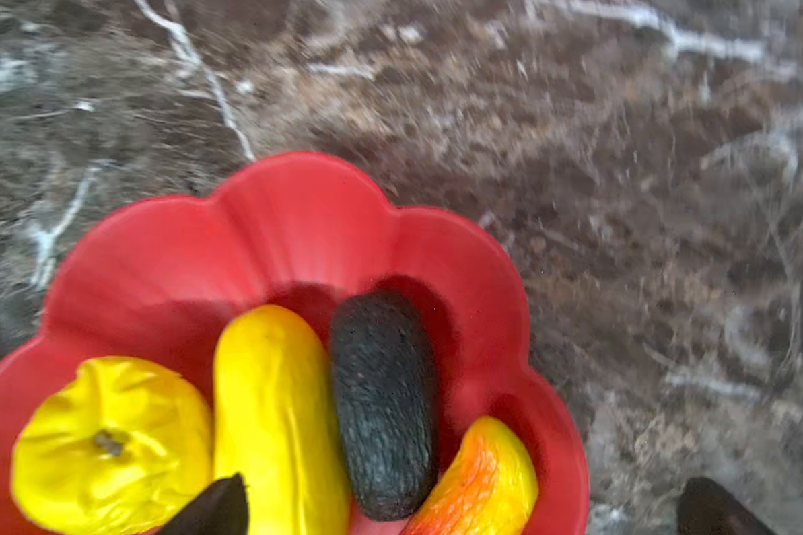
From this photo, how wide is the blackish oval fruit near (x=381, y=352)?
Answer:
I'd say 0.042 meters.
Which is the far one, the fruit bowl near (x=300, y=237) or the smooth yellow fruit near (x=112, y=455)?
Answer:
The fruit bowl is farther.
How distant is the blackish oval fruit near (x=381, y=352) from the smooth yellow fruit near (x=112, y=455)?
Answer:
roughly 0.104 meters
